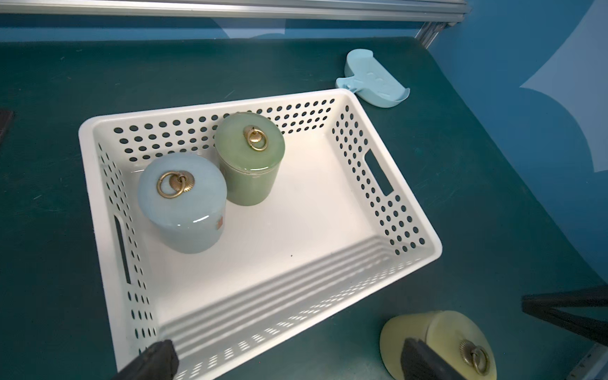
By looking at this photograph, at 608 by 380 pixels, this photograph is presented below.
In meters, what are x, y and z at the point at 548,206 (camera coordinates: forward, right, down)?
(0.523, 0.509, 0.035)

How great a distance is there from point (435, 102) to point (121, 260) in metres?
0.628

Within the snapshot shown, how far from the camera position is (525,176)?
55.4 cm

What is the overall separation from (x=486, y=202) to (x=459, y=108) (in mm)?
229

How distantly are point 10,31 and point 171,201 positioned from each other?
1.209 ft

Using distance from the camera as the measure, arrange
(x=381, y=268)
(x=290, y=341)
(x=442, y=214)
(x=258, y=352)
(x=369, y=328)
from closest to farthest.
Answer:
1. (x=258, y=352)
2. (x=290, y=341)
3. (x=369, y=328)
4. (x=381, y=268)
5. (x=442, y=214)

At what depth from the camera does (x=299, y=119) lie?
0.369 metres

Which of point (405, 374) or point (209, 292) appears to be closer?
point (405, 374)

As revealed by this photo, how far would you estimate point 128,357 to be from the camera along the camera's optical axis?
0.499 feet

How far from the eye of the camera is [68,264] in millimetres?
230

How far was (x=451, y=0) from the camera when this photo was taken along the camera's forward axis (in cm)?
60.7

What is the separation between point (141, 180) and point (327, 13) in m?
0.437

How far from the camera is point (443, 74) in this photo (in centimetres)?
68.3

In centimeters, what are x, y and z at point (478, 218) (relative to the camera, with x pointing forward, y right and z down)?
(44.4, 31.4, 5.0)

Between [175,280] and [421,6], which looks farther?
[421,6]

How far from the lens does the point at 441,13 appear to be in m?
0.596

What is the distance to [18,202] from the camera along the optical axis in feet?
0.788

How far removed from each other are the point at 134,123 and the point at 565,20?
2.403 ft

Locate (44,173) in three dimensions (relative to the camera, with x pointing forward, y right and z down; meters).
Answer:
(0.262, -0.306, -0.019)

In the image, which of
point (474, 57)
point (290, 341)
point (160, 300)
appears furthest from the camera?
point (474, 57)

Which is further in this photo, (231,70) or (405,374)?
(231,70)

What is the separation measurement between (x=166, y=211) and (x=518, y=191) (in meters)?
0.641

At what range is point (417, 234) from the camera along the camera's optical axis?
0.307 metres
